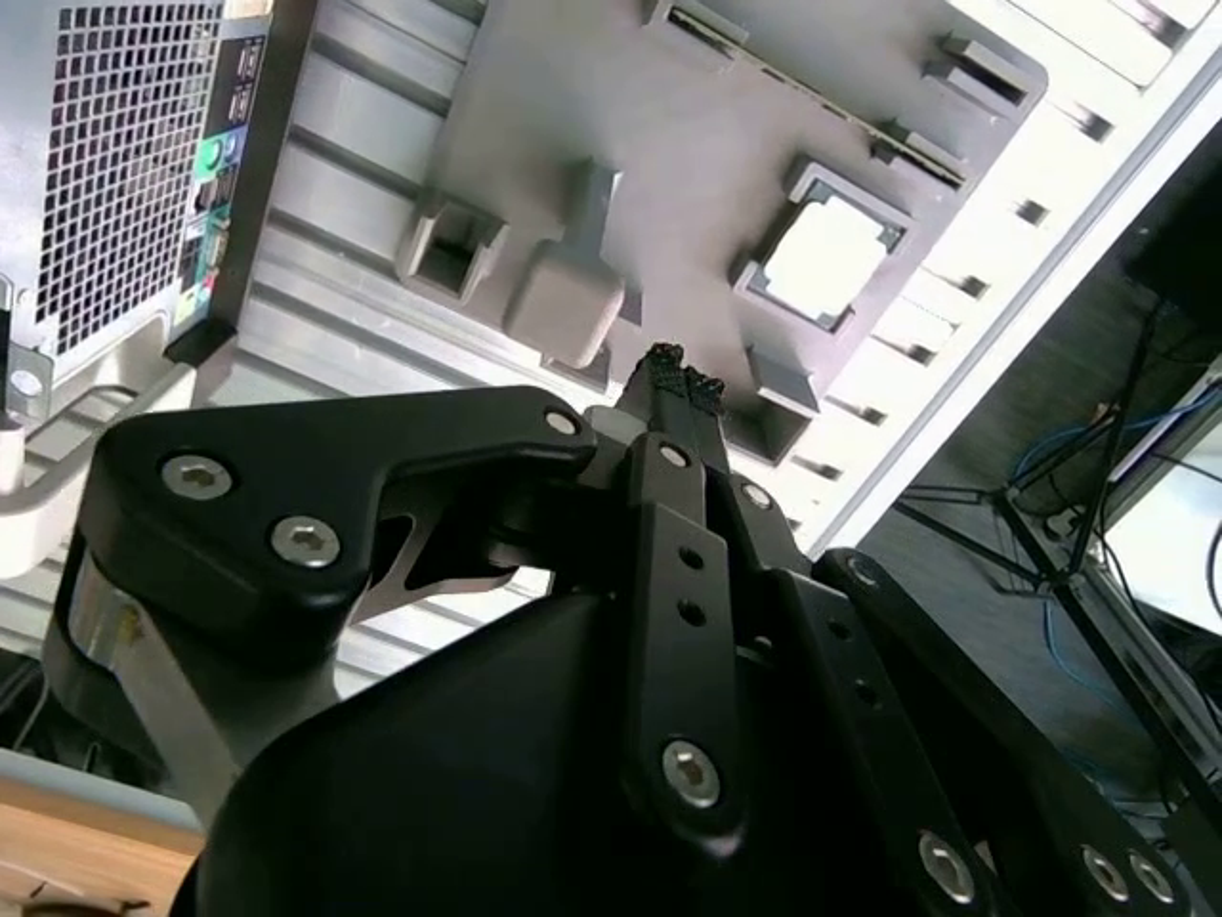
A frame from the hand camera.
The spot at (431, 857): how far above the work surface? 32.3cm.
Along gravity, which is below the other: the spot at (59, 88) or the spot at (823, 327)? The spot at (823, 327).
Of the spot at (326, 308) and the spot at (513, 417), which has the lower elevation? The spot at (326, 308).
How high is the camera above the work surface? 35.4cm.
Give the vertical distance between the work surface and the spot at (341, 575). 29.9cm.
